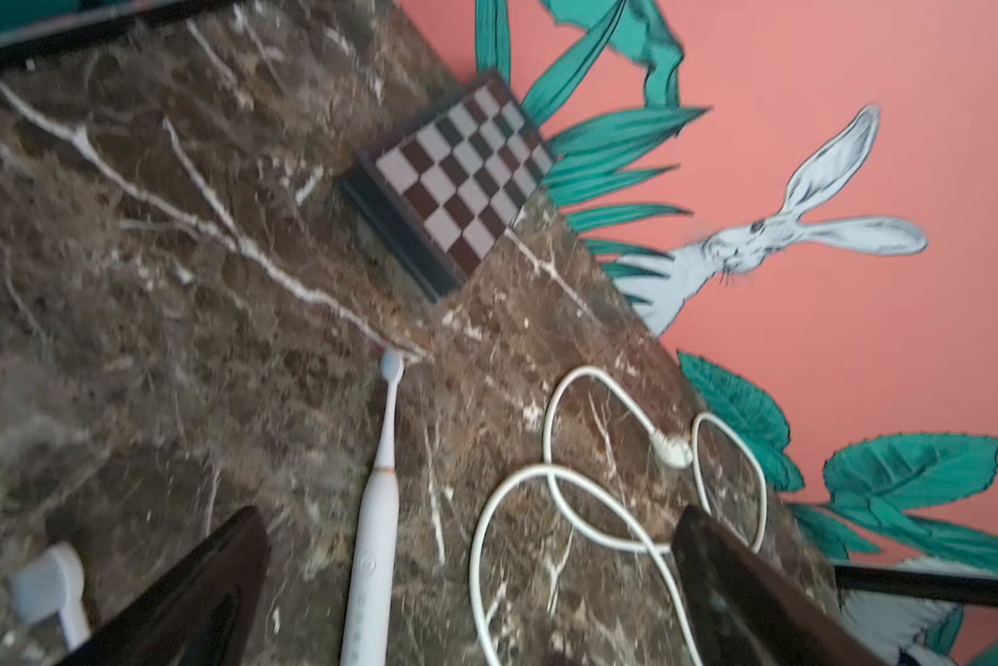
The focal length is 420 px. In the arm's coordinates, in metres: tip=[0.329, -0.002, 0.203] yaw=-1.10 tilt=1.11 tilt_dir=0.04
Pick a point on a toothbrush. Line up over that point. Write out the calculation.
Toothbrush: pixel (368, 609)
Going straight down, the gripper lands at: (245, 525)
Offset right in the picture ≈ 0.068 m
Offset up in the picture ≈ -0.039 m
Picture right, in the arm's axes = (cos(yaw), sin(yaw)) = (cos(-1.10), sin(-1.10)) = (0.454, -0.891)
Picture up, in the arm's axes = (-sin(yaw), cos(yaw)) = (0.891, 0.454)
Move = offset right × picture right + offset up × picture up = 0.068 × (0.454, -0.891) + (-0.039) × (0.891, 0.454) = (-0.004, -0.078) m
New position = tip + move = (0.329, -0.002) + (-0.004, -0.078) = (0.325, -0.080) m
Distance to move = √((-0.004)² + (-0.078)²) = 0.078 m
Lined up before moving (within 0.02 m)? 0.078 ≥ 0.02, so no
